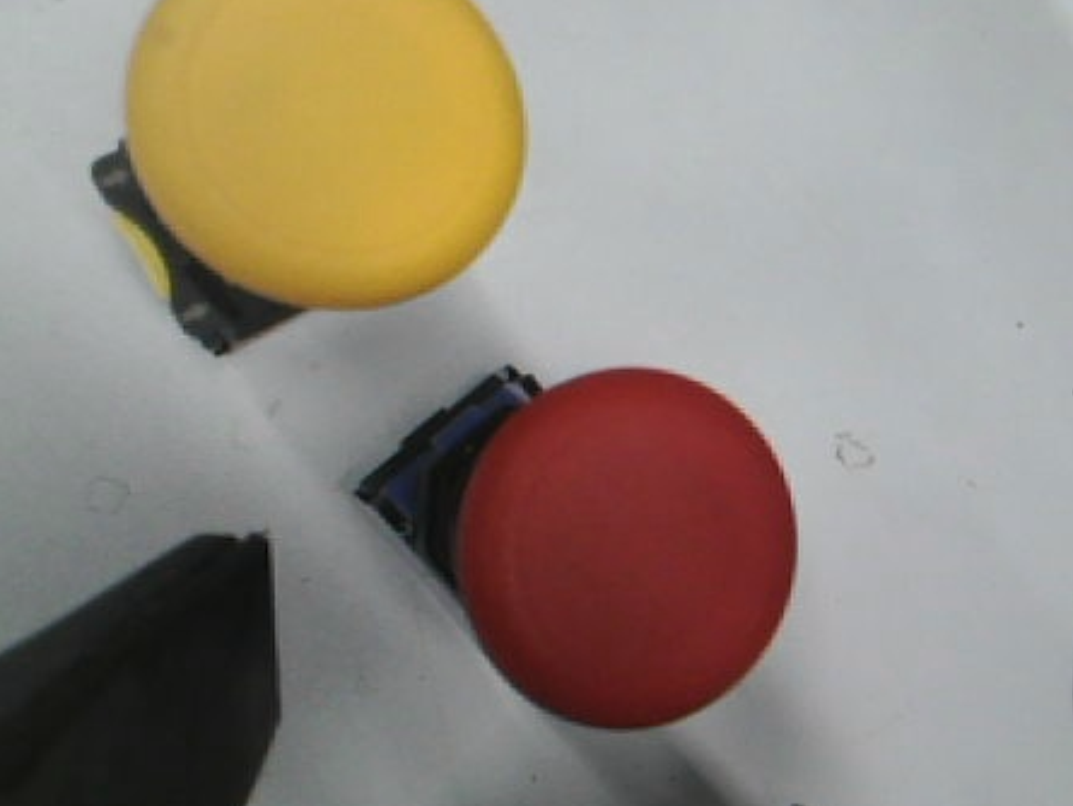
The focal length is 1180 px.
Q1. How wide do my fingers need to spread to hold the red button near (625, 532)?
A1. approximately 1.5 inches

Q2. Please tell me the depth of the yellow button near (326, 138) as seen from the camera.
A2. approximately 4.6 inches

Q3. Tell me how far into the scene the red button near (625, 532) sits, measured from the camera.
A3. approximately 5.0 inches

